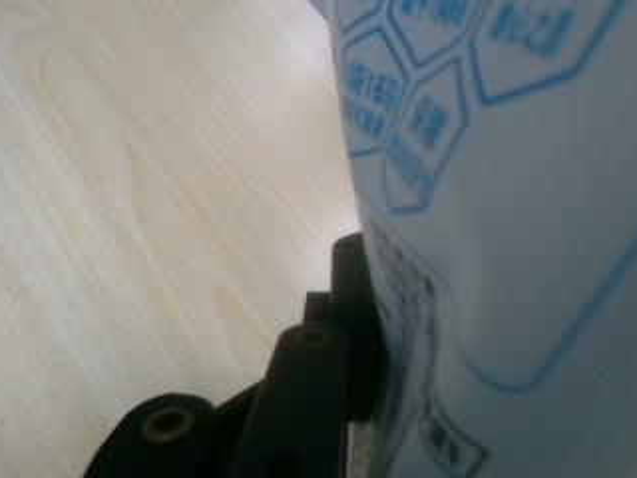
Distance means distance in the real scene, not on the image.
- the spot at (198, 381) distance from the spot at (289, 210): 0.12 m
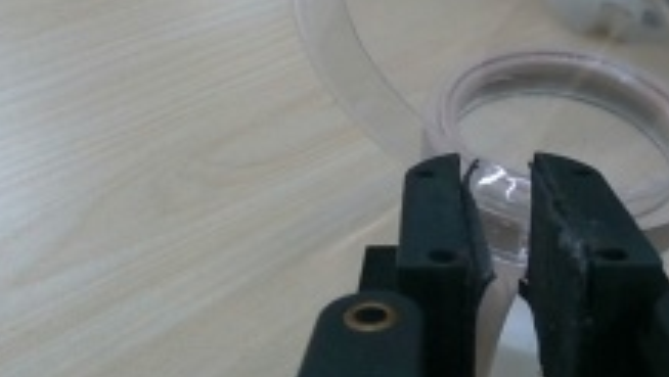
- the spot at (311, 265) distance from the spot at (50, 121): 0.15 m
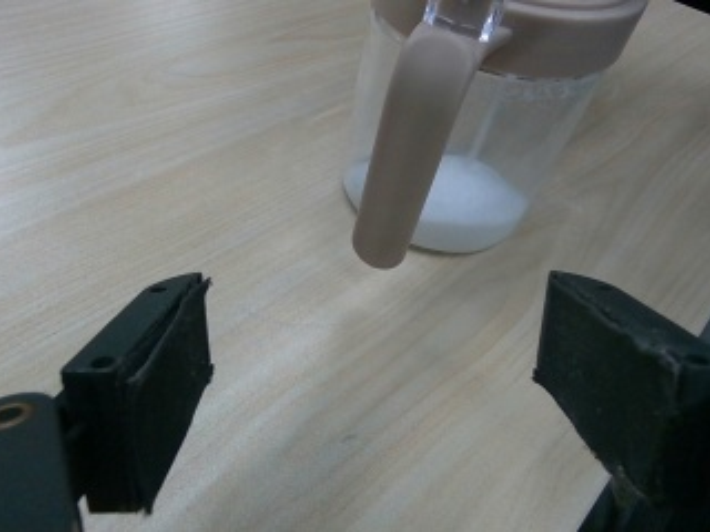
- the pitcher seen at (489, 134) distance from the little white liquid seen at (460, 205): 0.03 m
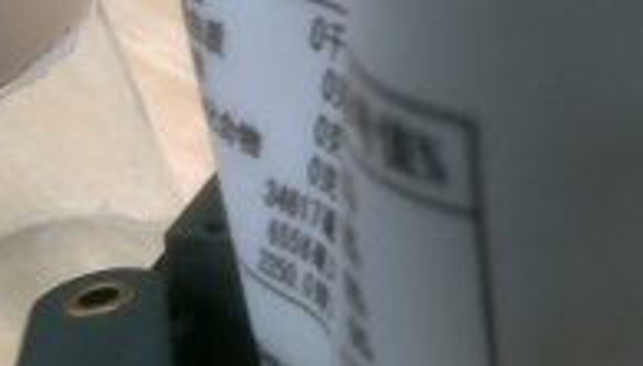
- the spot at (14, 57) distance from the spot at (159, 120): 0.13 m
